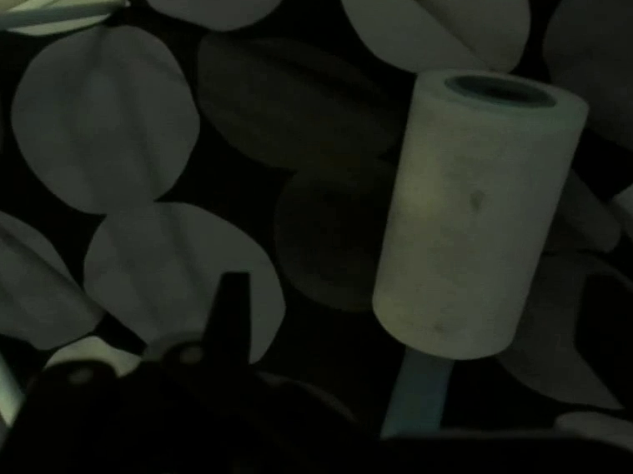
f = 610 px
What's the range from the camera to point (x=95, y=90) in inches? Roughly is fine.
11 inches from the camera.
What's the camera depth reading for point (x=562, y=381) in inches? Roughly is fine.
The camera is 11 inches from point (x=562, y=381).
How far is point (x=123, y=12) from me, looking through this camera in inches? Roughly is fine.
It's 11 inches away.
Compute the depth of point (x=399, y=40) in camera coordinates. (in inches) Roughly is fine.
The depth is 10 inches.
Judging from the image, how far is point (x=123, y=12) from point (x=562, y=381) in inches? Roughly is fine.
About 10 inches.
